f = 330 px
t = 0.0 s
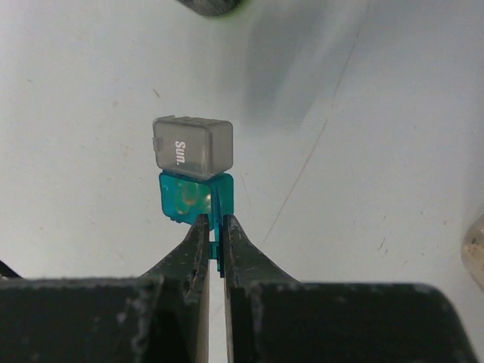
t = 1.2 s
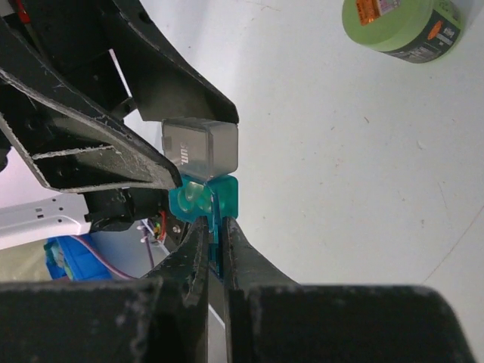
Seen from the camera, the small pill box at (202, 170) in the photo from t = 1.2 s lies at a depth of 0.162 meters.
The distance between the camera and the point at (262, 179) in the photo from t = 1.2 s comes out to 0.439 meters.
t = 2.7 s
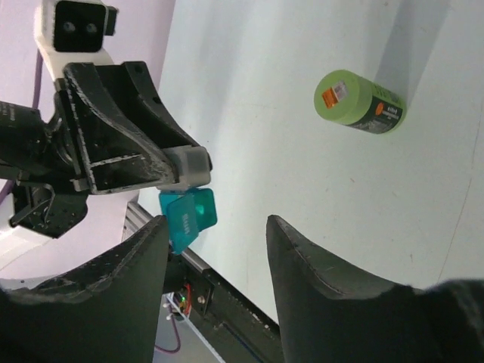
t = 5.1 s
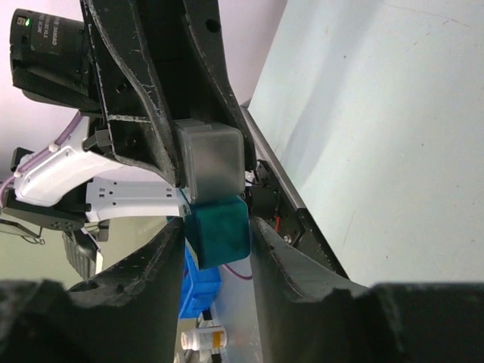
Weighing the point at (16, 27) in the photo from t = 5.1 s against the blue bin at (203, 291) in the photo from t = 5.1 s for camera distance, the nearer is the point at (16, 27) in the photo from t = 5.1 s.
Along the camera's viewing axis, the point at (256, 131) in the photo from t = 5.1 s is 0.733 meters out.
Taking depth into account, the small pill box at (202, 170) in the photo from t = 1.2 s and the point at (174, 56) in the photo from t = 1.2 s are 0.072 meters apart.
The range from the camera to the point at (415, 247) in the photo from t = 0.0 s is 0.213 meters.
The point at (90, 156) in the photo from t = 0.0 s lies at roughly 0.266 meters from the camera.
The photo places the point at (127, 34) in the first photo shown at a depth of 0.234 meters.
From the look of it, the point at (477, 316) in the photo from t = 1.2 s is 0.291 meters from the camera.
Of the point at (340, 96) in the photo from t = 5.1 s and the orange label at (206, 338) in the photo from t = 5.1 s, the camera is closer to the point at (340, 96) in the photo from t = 5.1 s.
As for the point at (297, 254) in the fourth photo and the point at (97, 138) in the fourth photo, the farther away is the point at (97, 138) in the fourth photo.
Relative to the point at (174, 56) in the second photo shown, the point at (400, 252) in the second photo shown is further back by 0.144 meters.
